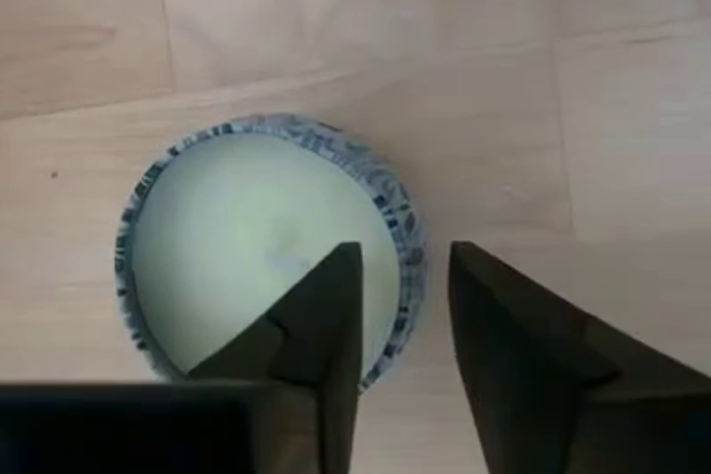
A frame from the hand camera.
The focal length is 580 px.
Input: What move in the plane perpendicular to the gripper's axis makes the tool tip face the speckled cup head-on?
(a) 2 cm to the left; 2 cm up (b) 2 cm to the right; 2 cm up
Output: (a)
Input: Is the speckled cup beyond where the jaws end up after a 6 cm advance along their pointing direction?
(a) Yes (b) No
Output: (b)
